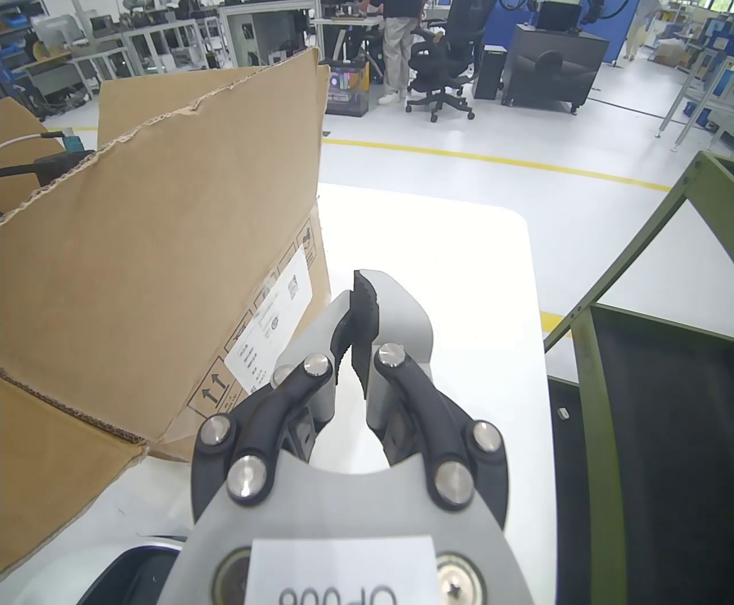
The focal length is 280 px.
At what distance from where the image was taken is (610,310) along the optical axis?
52.6 cm

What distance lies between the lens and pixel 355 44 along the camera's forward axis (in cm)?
250.2

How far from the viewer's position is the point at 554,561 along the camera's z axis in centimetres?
20.8

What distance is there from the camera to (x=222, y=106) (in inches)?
4.27

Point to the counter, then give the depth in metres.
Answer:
[460,258], 0.439 metres

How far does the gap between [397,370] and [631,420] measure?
0.568m

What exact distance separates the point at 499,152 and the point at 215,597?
2766 millimetres

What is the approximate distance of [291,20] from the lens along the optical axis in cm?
270.8

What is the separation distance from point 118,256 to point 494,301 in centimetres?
40.4

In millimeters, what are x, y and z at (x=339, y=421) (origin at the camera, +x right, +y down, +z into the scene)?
(-14, 133, 296)

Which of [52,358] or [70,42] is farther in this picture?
[70,42]

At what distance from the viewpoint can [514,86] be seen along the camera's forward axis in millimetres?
2563

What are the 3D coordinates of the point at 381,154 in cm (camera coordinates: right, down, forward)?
(23.5, -117.7, 220.3)

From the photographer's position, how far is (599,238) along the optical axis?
1469 millimetres

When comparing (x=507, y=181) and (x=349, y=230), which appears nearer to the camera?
(x=349, y=230)

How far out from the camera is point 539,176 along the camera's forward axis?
1.913 metres

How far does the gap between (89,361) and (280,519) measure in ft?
0.270

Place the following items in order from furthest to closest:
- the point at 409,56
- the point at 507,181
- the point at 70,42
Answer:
the point at 70,42 > the point at 409,56 > the point at 507,181
